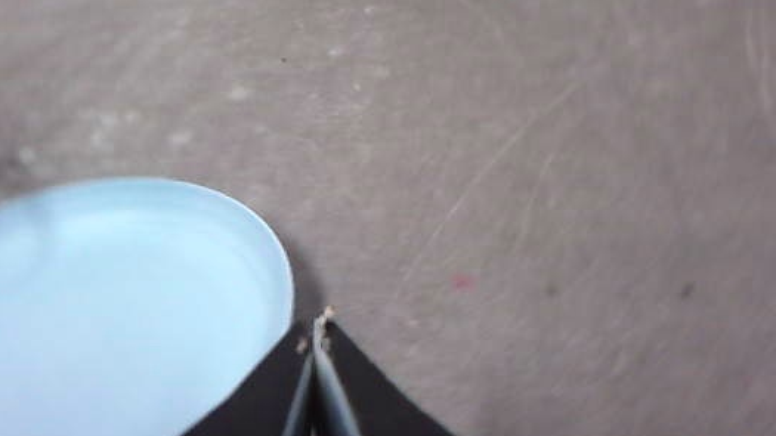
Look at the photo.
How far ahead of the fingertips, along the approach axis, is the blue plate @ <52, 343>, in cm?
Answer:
14.0 cm.
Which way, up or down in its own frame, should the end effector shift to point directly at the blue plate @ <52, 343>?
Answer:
Down.
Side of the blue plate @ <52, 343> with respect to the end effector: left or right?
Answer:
Left.
